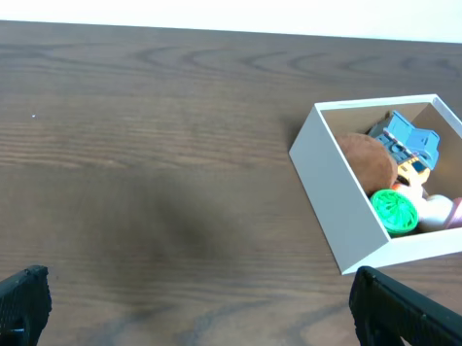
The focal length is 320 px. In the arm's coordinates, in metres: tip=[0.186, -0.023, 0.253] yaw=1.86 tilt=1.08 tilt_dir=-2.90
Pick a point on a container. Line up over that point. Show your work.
Container: pixel (330, 190)
Spot straight below the gripper: below the picture
Error right in the picture: about 0.182 m
Error up in the picture: about 0.174 m
Picture right, in the arm's axes = (cos(yaw), sin(yaw)) = (cos(1.86), sin(1.86)) = (-0.285, 0.958)
Picture up, in the arm's axes = (-sin(yaw), cos(yaw)) = (-0.958, -0.285)
Move = error right * picture right + error up * picture up = 0.182 * (-0.285, 0.958) + 0.174 * (-0.958, -0.285) = (-0.219, 0.125) m
New position = tip + move = (0.186, -0.023) + (-0.219, 0.125) = (-0.033, 0.102) m
Length of the move = sqrt((-0.219)^2 + 0.125^2) = 0.252 m
Lined up before the move (within 0.02 m)? 0.252 >= 0.02, so no
